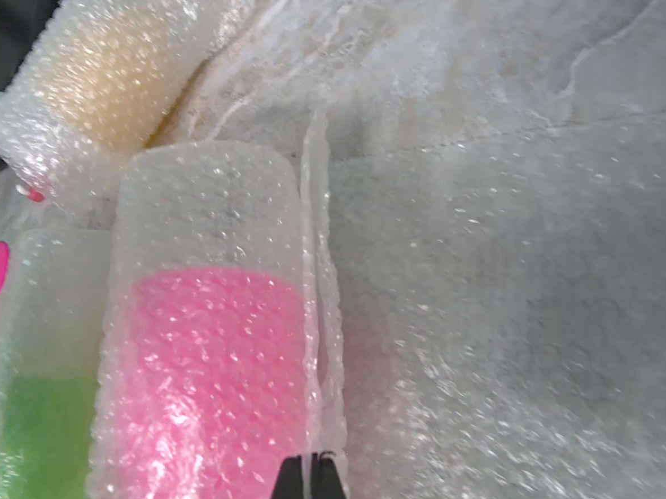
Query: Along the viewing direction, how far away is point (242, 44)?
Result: 31.4 cm
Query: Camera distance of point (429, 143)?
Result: 22.5 cm
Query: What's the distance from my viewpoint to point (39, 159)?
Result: 27.0 cm
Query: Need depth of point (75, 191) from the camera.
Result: 28.8 cm
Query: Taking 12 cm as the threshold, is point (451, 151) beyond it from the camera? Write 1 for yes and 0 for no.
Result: 1
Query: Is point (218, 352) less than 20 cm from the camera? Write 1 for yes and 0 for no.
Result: 1
